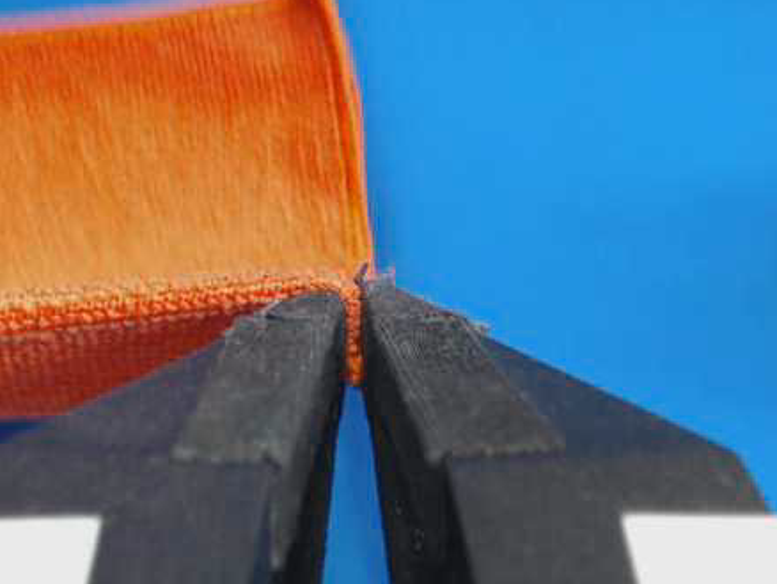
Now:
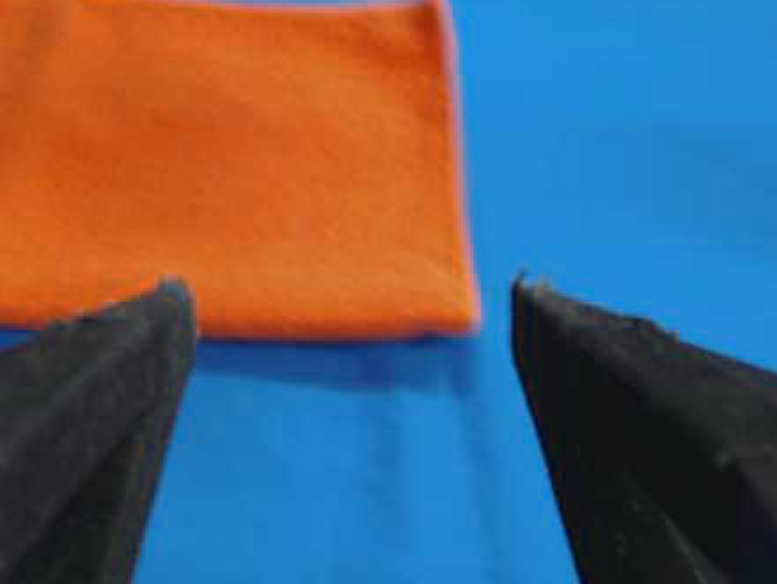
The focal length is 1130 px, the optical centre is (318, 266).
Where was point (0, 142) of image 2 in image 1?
out of view
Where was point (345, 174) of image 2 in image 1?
hidden
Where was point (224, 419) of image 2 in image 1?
out of view
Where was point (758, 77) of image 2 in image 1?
out of view
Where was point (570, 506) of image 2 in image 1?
on the gripper
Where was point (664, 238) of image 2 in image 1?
[749, 419]
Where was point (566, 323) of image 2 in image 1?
on the gripper
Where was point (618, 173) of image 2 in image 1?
[664, 292]
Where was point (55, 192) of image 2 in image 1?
out of view
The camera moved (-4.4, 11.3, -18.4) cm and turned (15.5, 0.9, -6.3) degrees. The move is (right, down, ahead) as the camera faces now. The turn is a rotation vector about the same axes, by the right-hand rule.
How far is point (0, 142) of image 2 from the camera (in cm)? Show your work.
In image 1: out of view, so can't triangulate
Depth by eye ~ 38.7 cm
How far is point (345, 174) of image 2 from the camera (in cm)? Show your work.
In image 1: hidden, so can't triangulate
Depth by eye ~ 39.6 cm
